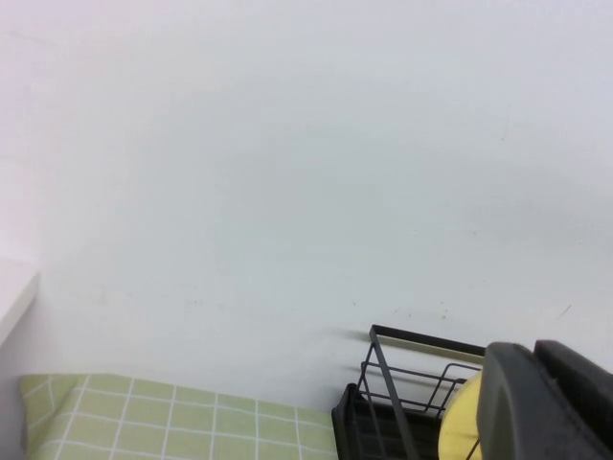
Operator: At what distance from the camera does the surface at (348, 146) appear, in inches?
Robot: approx. 23.7 inches
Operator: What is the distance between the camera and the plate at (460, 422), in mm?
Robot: approx. 557 millimeters
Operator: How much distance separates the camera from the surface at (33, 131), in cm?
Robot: approx. 58.3 centimeters
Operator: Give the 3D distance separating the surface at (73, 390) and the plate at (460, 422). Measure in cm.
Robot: approx. 42.5 centimeters
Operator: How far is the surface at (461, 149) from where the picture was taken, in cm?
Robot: approx. 60.7 centimeters
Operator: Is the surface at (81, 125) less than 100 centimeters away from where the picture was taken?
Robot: yes
